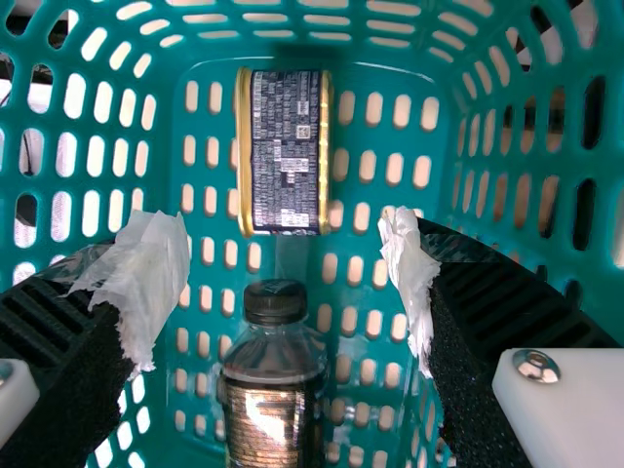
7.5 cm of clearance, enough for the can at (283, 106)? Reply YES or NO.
YES

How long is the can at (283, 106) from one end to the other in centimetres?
8.8 cm

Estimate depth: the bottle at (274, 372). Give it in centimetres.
21.7 cm

